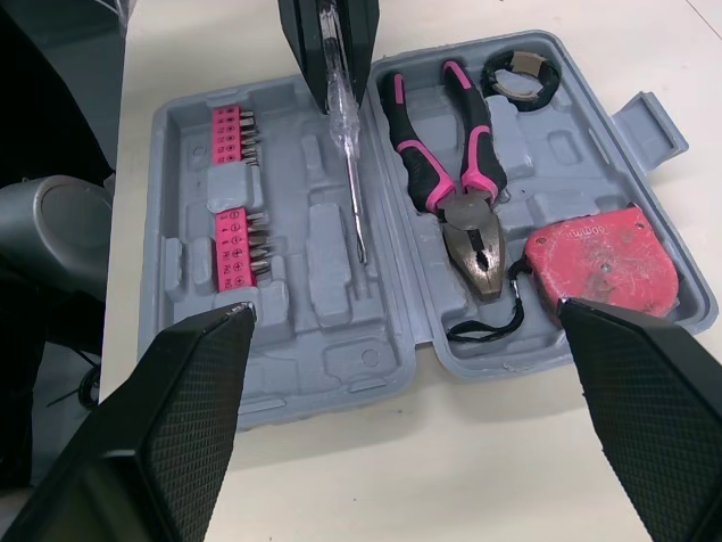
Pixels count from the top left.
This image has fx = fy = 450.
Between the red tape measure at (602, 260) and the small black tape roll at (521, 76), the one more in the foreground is the red tape measure.
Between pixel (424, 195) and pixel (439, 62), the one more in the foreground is pixel (424, 195).
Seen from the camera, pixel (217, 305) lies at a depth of 8 inches.
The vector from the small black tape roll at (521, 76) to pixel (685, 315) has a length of 6 inches.
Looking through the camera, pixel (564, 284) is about 8 inches away.
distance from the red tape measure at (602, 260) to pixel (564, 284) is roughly 1 inch
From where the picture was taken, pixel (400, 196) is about 9 inches away.
